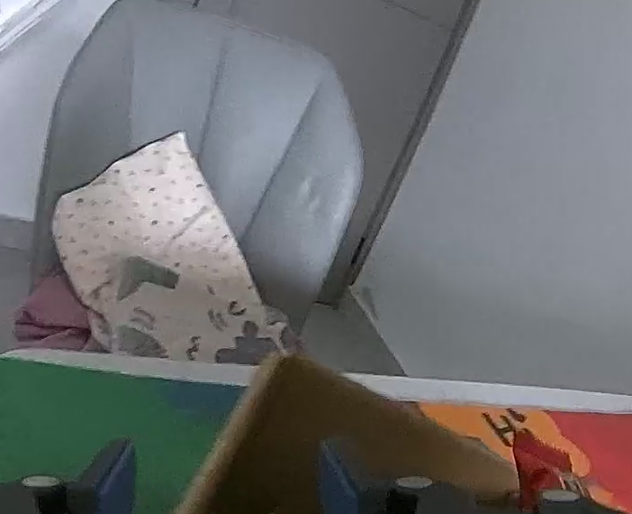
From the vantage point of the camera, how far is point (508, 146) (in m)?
1.755

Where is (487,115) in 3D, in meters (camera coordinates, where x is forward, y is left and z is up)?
(1.852, -0.496, 0.402)

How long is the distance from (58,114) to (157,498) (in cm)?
64.4

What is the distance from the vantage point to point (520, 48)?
1.767 metres

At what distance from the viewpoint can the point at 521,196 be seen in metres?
1.684

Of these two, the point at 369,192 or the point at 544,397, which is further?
the point at 369,192

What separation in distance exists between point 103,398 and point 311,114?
2.421 feet

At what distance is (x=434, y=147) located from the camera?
81.06 inches

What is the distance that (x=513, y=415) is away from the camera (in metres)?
0.551

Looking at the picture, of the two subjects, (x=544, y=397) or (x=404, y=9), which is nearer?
(x=544, y=397)

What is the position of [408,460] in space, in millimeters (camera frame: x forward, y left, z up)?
(285, -42, -88)

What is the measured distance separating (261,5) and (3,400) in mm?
1632

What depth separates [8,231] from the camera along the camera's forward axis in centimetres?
178.2

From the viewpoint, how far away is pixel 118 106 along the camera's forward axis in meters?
0.895

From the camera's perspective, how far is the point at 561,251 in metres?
1.529

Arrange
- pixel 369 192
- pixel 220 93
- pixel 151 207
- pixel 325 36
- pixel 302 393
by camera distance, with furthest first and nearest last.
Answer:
pixel 369 192 > pixel 325 36 > pixel 220 93 > pixel 151 207 > pixel 302 393

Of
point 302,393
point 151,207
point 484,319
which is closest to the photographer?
point 302,393

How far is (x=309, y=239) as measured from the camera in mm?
1027

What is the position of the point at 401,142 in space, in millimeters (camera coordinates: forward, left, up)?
(2135, -281, 369)

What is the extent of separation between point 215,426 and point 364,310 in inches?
71.98

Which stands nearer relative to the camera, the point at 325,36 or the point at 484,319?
the point at 484,319

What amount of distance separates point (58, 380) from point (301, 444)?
15.6 centimetres

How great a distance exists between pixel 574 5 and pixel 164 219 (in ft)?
4.214
